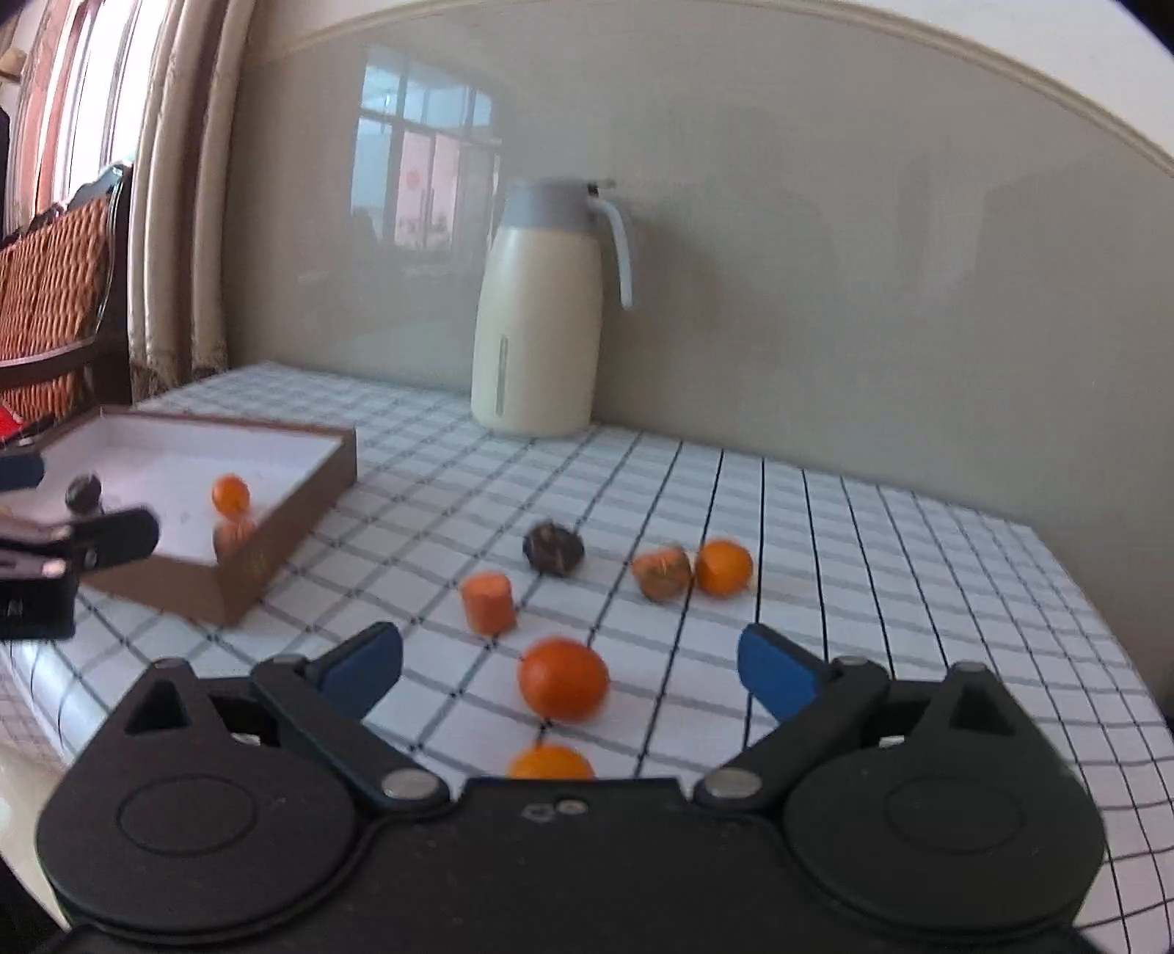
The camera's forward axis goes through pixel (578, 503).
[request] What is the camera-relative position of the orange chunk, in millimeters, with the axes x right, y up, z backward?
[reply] (-48, -57, -288)
